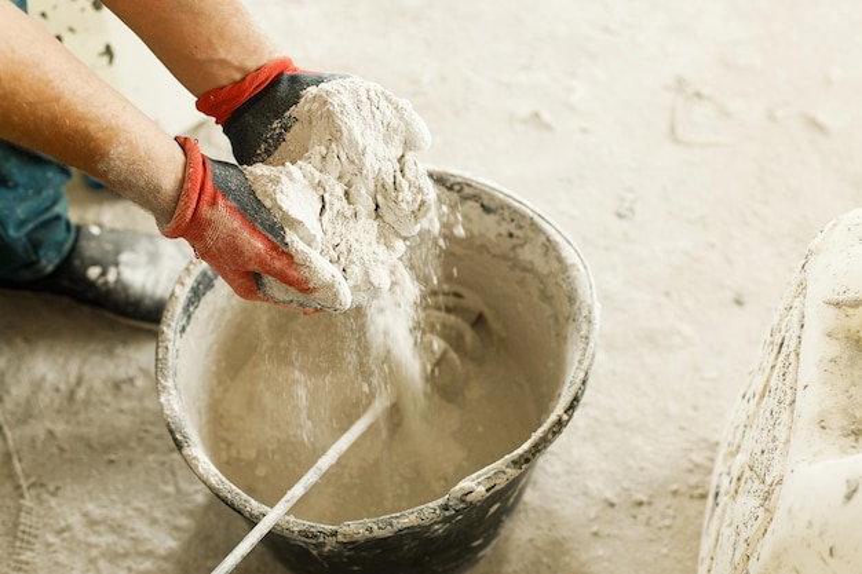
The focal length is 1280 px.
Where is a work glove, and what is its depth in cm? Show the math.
Location: (249, 238)
Edges: (176, 139), (343, 310)
Apparent span = √((343 - 176)² + (310 - 139)²) = 239 px
Physical span ≈ 18.2 cm
Distance from the camera = focal length × physical span / apparent span = 1280 × 18.2 / 239 = 97.5 cm
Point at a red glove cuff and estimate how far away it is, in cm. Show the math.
Location: (243, 90)
Edges: (203, 112), (292, 61)
Apparent span = √((292 - 203)² + (112 - 61)²) = 103 px
Physical span ≈ 8.7 cm
Distance from the camera = focal length × physical span / apparent span = 1280 × 8.7 / 103 = 108.1 cm
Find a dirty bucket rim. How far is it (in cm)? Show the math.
Location: (457, 490)
Edges: (181, 453), (594, 346)
Apparent span = √((594 - 181)² + (453 - 346)²) = 427 px
Physical span ≈ 33.6 cm
Distance from the camera = focal length × physical span / apparent span = 1280 × 33.6 / 427 = 100.7 cm
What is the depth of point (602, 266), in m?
1.481
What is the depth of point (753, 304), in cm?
143.5
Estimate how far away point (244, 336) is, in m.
1.231
